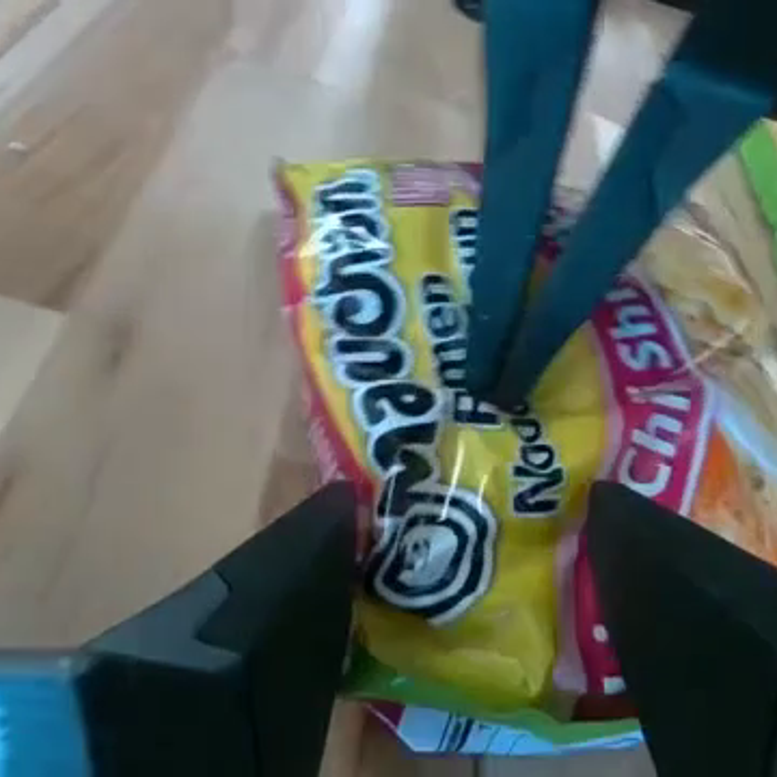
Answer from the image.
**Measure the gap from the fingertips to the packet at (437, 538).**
1.2 cm.

